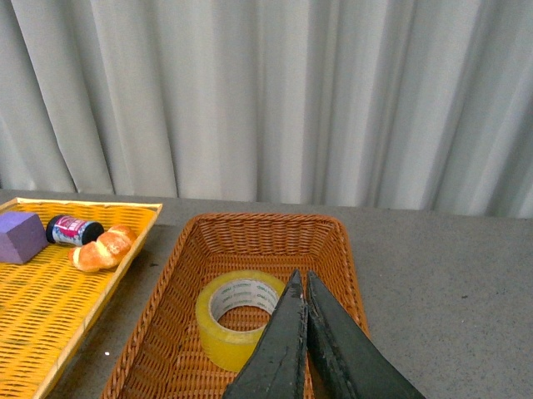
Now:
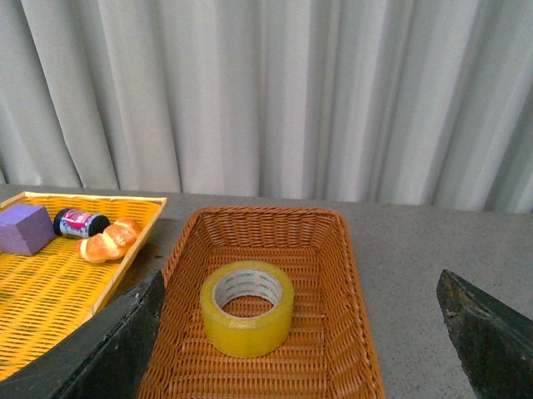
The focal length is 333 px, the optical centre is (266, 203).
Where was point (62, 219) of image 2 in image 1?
[55, 226]
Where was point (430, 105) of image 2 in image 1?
[431, 108]
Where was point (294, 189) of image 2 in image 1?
[292, 193]
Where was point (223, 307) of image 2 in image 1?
[219, 318]
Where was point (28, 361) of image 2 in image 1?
[17, 376]
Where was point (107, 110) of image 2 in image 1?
[101, 114]
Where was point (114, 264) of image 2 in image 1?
[108, 273]
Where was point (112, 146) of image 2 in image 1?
[107, 150]
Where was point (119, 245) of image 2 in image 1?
[113, 254]
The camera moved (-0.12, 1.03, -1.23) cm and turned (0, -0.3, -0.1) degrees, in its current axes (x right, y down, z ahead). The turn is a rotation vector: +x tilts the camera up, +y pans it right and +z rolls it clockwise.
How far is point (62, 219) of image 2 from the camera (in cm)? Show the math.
Match in image 1: (55, 226)
Lens distortion: small
Corrected for the turn = (55, 226) rotated by (0, 0.3, 0.1) degrees = (57, 226)
Parallax in y = 226 - 219 = 7 px, too small to triangulate
Depth: about 55.6 cm
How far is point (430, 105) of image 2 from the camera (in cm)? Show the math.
Match in image 1: (431, 108)
Lens distortion: small
Corrected for the turn = (431, 108) rotated by (0, 0.3, 0.1) degrees = (433, 108)
Parallax in x = 433 - 430 = 3 px, too small to triangulate
Depth: about 60.5 cm
